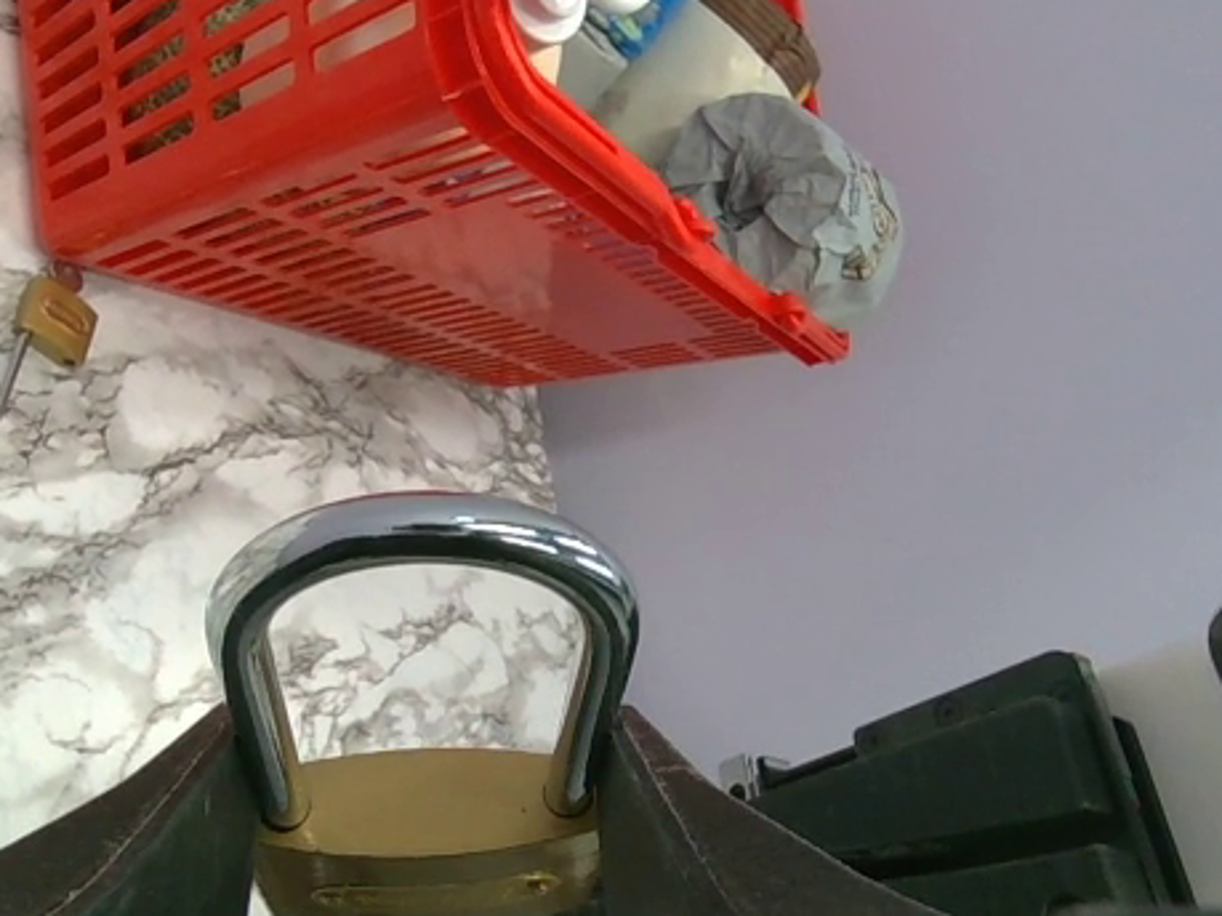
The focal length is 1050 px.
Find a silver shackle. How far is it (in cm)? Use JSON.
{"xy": [259, 579], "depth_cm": 11.3}
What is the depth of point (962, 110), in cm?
68.0
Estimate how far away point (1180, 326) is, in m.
0.632
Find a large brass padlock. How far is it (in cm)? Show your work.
Position in the image: (390, 842)
Edge pixels: (232, 713), (613, 713)
Apparent span = 613 - 232 = 381 px
Actual span ≈ 4.6 cm
Distance from the camera = focal length × actual span / apparent span = 1050 × 4.6 / 381 = 12.7 cm
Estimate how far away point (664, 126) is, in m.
0.566
